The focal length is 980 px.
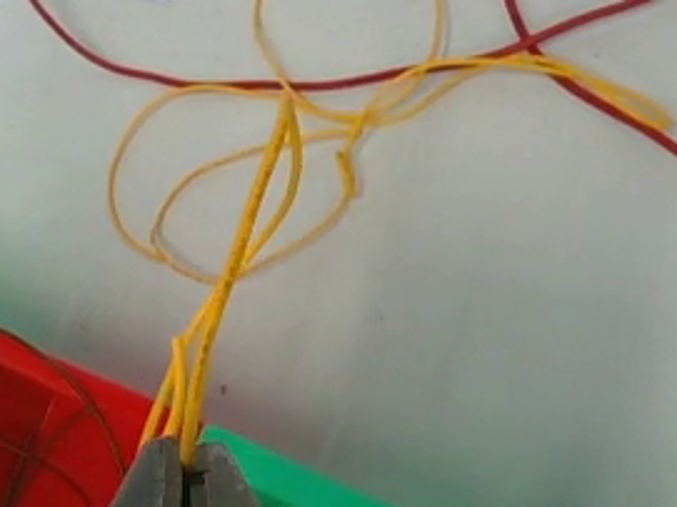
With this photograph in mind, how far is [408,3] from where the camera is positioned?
0.370 m

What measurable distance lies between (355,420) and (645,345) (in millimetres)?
92

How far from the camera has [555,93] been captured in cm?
33.9

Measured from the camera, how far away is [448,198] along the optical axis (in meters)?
0.341

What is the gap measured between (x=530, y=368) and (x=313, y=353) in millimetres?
74

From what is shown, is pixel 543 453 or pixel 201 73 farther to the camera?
pixel 201 73

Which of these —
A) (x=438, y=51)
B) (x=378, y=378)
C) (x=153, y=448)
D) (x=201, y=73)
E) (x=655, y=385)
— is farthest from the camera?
(x=201, y=73)

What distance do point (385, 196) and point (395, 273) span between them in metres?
0.029

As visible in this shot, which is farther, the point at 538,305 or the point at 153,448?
the point at 538,305

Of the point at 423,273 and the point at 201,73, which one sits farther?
the point at 201,73

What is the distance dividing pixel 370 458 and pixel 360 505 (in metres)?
0.085

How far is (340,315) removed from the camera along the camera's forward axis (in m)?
0.342

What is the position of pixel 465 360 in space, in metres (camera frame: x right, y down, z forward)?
(0.040, 0.035, 0.321)

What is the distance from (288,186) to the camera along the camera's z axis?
1.185 feet

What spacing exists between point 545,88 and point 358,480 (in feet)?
0.471

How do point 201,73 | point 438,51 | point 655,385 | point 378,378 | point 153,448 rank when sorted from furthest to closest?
1. point 201,73
2. point 438,51
3. point 378,378
4. point 655,385
5. point 153,448

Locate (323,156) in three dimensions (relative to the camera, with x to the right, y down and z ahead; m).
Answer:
(-0.006, -0.035, 0.364)

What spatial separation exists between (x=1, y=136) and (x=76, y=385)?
0.191m

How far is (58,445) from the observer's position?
14.13 inches

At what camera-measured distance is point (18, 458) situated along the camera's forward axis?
363mm

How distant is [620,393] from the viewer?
30.2 centimetres

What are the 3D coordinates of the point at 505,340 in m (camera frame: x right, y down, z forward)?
(0.052, 0.028, 0.319)

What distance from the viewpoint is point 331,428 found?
33.1 cm
